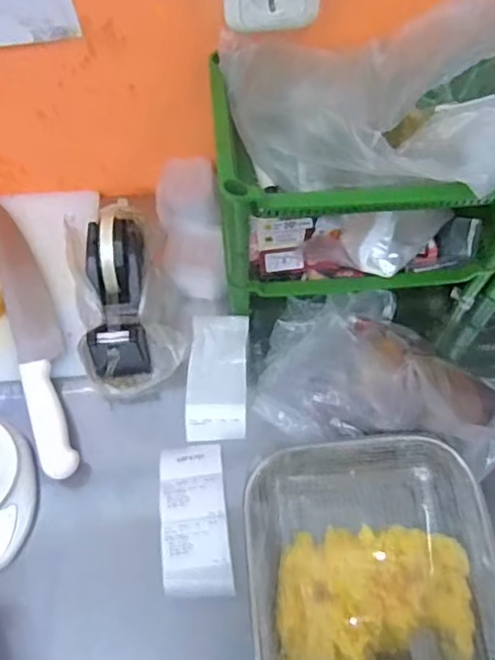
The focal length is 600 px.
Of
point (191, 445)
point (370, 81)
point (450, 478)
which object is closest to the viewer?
point (370, 81)

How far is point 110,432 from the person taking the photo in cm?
64.4

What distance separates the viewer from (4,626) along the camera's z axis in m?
0.551

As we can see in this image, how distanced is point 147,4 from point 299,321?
0.333 metres

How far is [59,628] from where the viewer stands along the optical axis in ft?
1.804

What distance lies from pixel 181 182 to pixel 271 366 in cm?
23.7

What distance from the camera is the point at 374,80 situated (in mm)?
493

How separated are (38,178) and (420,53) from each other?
1.537 feet

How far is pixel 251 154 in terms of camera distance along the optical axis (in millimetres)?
562

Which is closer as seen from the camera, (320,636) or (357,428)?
(320,636)

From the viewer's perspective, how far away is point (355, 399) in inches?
23.18

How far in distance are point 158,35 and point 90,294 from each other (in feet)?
0.864

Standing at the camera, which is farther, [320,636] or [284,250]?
[284,250]

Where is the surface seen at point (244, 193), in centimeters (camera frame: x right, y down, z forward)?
(-0.3, -11.6, 50.4)

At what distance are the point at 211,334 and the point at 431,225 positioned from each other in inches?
10.98

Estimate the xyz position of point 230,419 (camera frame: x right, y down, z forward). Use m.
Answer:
(-0.017, 0.091, 0.614)

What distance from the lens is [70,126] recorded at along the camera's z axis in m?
0.665

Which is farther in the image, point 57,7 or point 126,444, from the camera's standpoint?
point 126,444

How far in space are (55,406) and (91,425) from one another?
5.9cm

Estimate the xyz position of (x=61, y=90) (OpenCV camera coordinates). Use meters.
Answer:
(-0.194, -0.251, 0.621)

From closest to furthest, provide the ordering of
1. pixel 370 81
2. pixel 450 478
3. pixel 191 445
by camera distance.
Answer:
pixel 370 81 → pixel 450 478 → pixel 191 445

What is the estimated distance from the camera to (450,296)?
0.709 metres

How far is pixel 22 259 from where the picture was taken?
76.1cm
